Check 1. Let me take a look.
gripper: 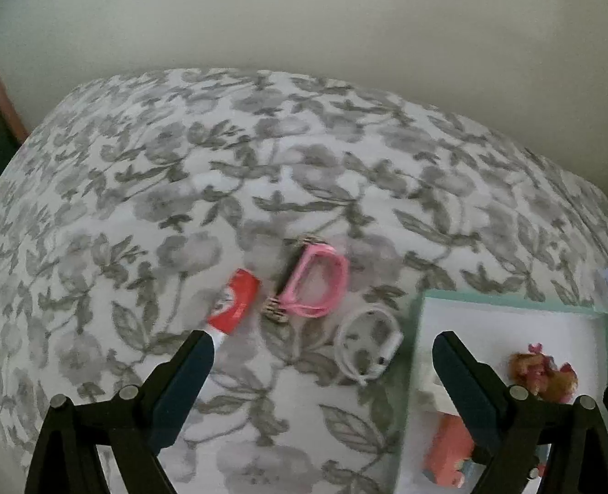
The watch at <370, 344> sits 0.215 meters from the camera.
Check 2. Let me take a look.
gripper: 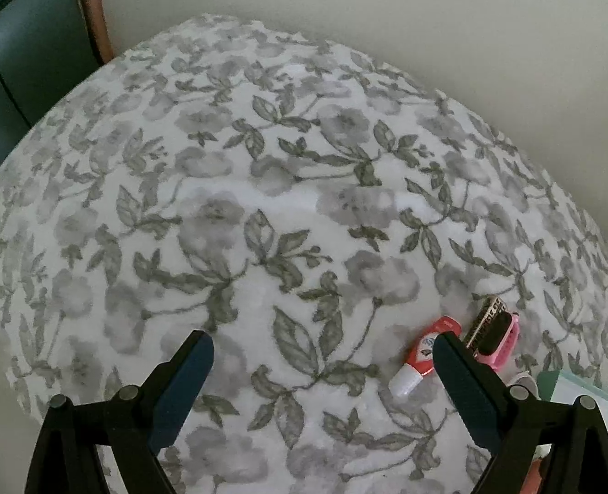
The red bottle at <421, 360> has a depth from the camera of 0.188 meters.
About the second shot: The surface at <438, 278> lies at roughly 0.235 meters from the camera.
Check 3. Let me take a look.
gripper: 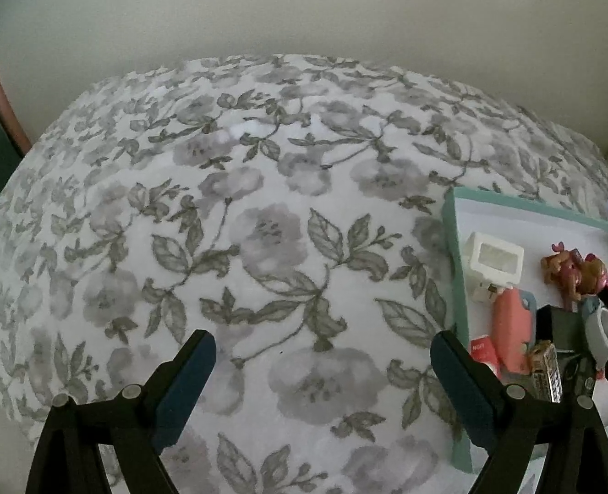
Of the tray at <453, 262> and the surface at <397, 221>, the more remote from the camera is the surface at <397, 221>.
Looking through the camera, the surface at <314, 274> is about 0.221 meters away.
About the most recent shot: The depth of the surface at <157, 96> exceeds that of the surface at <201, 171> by 0.112 meters.
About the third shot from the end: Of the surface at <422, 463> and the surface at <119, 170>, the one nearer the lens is the surface at <422, 463>.
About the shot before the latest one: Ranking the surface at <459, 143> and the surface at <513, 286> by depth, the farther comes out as the surface at <459, 143>.
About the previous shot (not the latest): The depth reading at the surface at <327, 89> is 0.337 meters.
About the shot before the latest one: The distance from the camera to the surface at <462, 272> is 0.239 meters.
